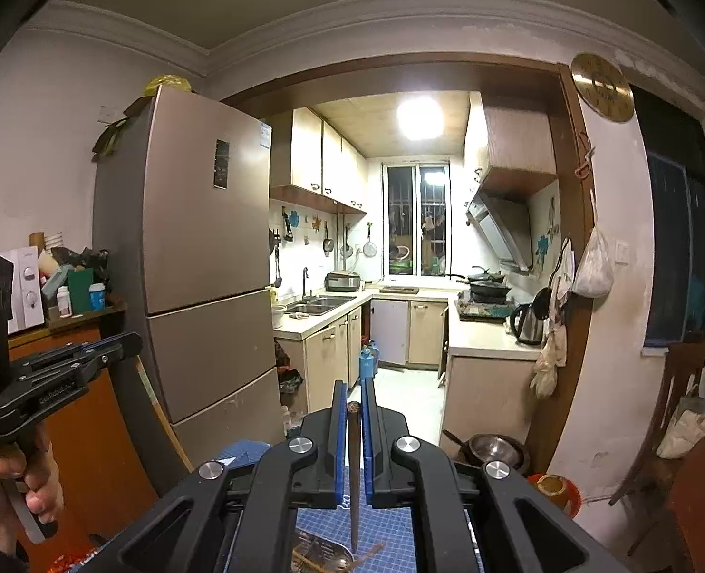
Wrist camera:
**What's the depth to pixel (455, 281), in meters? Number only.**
3.200

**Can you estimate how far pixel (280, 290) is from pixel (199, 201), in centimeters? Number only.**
157.9

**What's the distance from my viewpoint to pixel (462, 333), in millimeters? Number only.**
1574

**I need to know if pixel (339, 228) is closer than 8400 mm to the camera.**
Yep

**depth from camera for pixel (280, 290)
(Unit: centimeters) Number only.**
235.6

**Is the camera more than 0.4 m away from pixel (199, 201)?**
Yep

